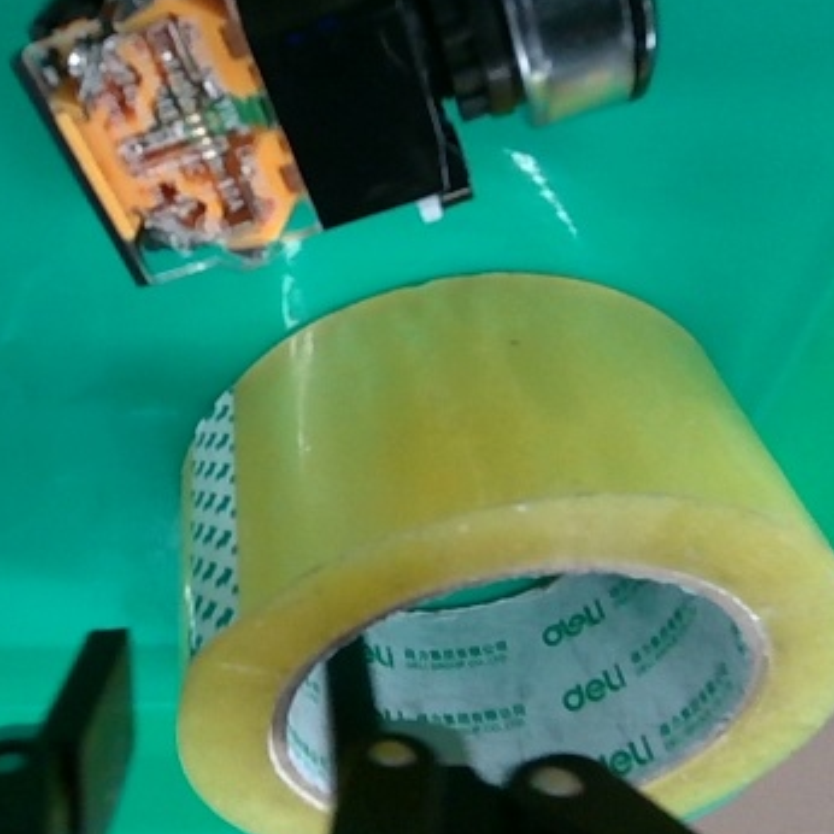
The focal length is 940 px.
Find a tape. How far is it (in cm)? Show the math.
Location: (502, 476)
Opposite edges: (187, 584), (811, 522)
Apparent span = sqrt((811 - 187)^2 + (584 - 522)^2) = 627 px
Actual span ≈ 9.3 cm
Distance from the camera = focal length * actual span / apparent span = 940 * 9.3 / 627 = 13.9 cm
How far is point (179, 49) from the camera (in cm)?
10.1
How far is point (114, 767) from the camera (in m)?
0.154
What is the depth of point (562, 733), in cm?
18.8
